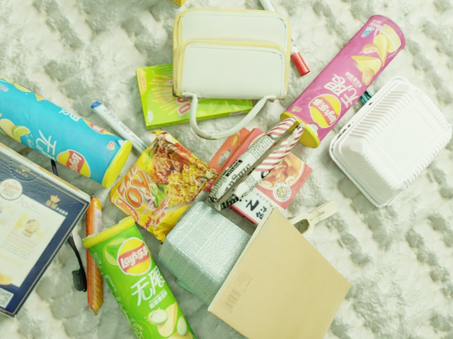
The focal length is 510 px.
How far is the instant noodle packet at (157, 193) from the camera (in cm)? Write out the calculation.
Opposite edges: (191, 151), (135, 221)
Actual span across the line of sight ≈ 12.2 cm
Span in pixels = √((191 − 135)² + (221 − 151)²) = 90 px
Distance = focal length × actual span / span in pixels = 510 × 12.2 / 90 = 69.1 cm
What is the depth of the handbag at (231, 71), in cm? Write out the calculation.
Opposite edges: (226, 9), (226, 137)
Actual span across the line of sight ≈ 17.8 cm
Span in pixels = 137 − 9 = 128 px
Distance = focal length × actual span / span in pixels = 510 × 17.8 / 128 = 70.9 cm
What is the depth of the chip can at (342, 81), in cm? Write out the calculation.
Opposite edges: (401, 30), (299, 141)
Actual span across the line of sight ≈ 22.2 cm
Span in pixels = √((401 − 299)² + (141 − 30)²) = 151 px
Distance = focal length × actual span / span in pixels = 510 × 22.2 / 151 = 75.0 cm
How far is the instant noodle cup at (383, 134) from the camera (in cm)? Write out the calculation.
Opposite edges: (349, 179), (430, 99)
Actual span across the line of sight ≈ 16.7 cm
Span in pixels = √((430 − 349)² + (179 − 99)²) = 114 px
Distance = focal length × actual span / span in pixels = 510 × 16.7 / 114 = 74.7 cm
